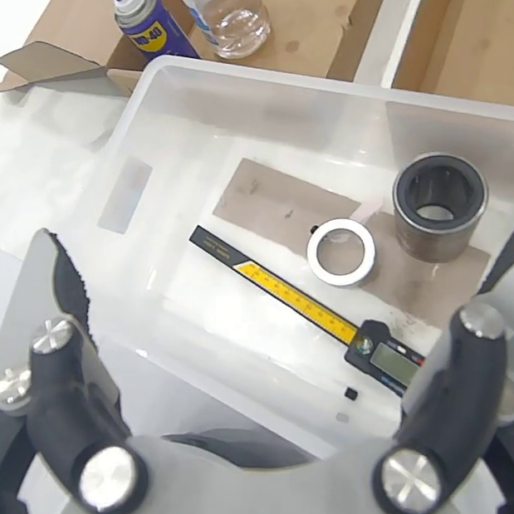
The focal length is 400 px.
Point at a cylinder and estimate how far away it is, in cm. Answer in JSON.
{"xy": [440, 193], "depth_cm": 25.2}
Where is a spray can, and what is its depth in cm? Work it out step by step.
Position in the image: (141, 14)
Endpoints: (129, 38), (167, 11)
Size in pixels = sqrt((167 - 129)^2 + (38 - 11)^2) = 47 px
True size: about 4.1 cm
Distance from the camera = focal length * true size / size in pixels = 400 * 4.1 / 47 = 34.9 cm
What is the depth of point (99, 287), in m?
0.30
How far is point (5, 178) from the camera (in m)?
0.47
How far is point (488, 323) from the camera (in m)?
0.07
